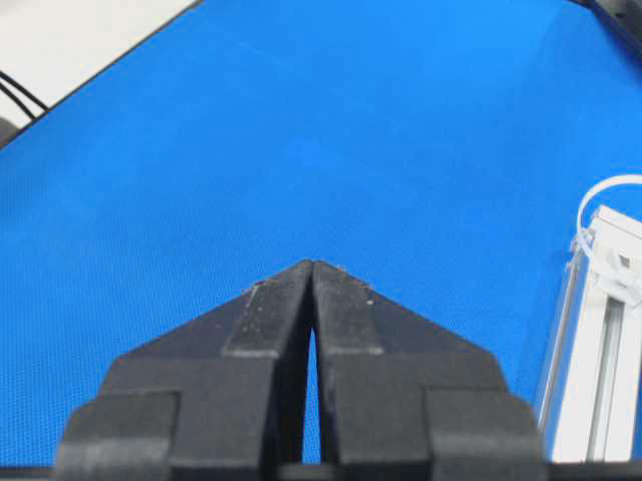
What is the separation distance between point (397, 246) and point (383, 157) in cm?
6.3

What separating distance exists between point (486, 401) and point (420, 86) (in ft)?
1.16

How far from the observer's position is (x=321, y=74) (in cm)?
39.7

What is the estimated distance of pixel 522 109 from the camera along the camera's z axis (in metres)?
0.42

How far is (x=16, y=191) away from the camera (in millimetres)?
291

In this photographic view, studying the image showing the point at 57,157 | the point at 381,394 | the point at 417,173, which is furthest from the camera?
the point at 417,173

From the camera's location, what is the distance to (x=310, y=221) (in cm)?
31.7

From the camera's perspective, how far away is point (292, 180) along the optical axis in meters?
0.33

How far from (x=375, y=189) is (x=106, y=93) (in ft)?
0.50

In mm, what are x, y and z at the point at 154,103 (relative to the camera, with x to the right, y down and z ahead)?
(-86, -78, 348)

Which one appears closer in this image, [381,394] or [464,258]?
[381,394]

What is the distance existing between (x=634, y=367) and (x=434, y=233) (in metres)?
0.11

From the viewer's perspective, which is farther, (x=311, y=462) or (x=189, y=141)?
(x=189, y=141)

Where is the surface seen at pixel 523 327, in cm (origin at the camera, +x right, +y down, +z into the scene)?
(9.6, 3.6, 30.2)

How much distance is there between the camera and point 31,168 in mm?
302

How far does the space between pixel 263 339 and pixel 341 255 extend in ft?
0.68

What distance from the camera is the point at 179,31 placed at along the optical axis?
39.6 cm

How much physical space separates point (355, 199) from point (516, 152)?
11.7 cm

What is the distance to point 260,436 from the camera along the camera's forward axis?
3.16 inches

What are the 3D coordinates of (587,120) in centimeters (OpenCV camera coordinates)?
(17.8, -8.5, 42.8)

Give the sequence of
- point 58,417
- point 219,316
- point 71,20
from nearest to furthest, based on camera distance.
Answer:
point 219,316
point 58,417
point 71,20

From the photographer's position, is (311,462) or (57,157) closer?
(311,462)

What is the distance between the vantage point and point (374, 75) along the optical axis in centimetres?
40.8
